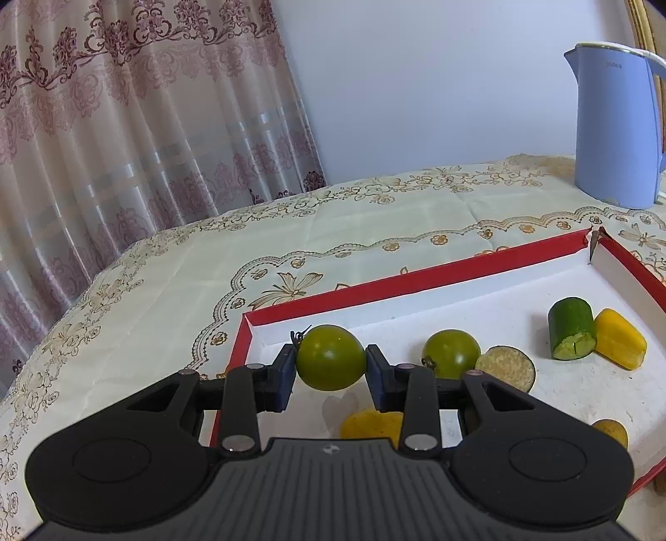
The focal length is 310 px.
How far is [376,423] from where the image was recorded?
0.470 ft

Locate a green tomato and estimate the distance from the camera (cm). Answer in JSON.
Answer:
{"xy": [331, 357], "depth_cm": 12.9}

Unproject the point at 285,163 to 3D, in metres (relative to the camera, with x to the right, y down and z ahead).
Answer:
(-0.173, -0.437, 1.135)

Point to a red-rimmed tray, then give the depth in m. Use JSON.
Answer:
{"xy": [416, 276], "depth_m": 0.221}

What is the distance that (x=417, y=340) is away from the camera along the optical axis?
0.684 feet

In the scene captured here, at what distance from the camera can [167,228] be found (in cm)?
81.7

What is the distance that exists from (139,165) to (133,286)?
1.494 feet

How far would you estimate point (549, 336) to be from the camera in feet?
0.530

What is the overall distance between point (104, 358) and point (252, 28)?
47.05 inches

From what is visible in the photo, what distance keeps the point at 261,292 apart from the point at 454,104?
39.21 inches

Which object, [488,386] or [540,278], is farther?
[540,278]

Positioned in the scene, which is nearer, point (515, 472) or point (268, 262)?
point (515, 472)

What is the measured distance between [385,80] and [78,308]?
113.0 centimetres

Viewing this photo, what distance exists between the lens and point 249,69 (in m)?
0.917

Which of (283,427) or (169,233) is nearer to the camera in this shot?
(283,427)

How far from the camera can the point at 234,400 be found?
2.97 inches

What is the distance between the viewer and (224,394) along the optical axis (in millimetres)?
79

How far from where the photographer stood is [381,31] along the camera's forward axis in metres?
0.829

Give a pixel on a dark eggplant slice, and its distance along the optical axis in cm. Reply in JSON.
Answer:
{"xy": [505, 368], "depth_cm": 13.4}

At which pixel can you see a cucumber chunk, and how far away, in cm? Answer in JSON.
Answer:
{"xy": [571, 328], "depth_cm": 14.3}

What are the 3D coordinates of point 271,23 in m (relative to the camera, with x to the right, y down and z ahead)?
(-0.233, -0.996, 0.906)
